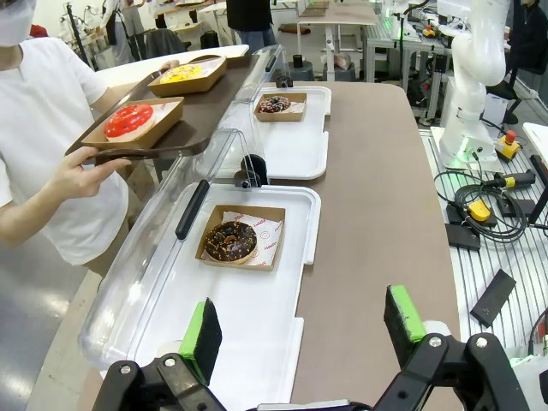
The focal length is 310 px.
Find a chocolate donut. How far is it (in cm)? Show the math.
Position in the image: (231, 243)
Opposite edges: (205, 242), (256, 242)
Size in the image = 256 - 205 = 51 px
True size ≈ 9.2 cm
Depth = focal length × true size / size in the image = 310 × 9.2 / 51 = 55.9 cm
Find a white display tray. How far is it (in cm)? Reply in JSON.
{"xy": [255, 301], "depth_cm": 48.0}
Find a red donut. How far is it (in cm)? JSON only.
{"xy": [124, 123], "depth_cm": 42.2}
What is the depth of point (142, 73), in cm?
146.1
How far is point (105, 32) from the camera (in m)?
2.394
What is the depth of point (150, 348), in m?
0.435
